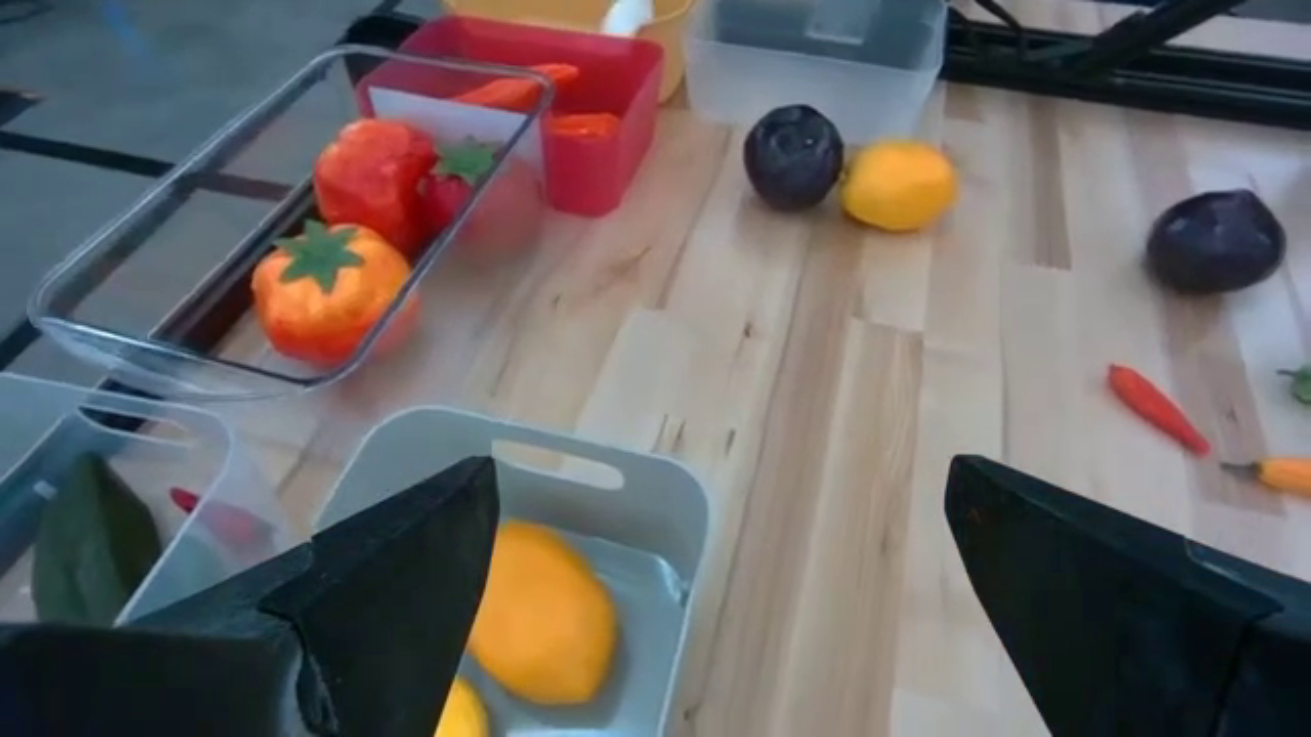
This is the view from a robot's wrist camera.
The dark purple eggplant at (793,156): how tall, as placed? 2 inches
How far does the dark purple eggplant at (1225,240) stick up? 2 inches
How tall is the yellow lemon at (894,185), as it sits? 2 inches
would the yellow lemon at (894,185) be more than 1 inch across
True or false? True
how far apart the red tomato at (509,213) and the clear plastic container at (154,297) 8 inches
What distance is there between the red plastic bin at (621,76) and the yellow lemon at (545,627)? 16 inches
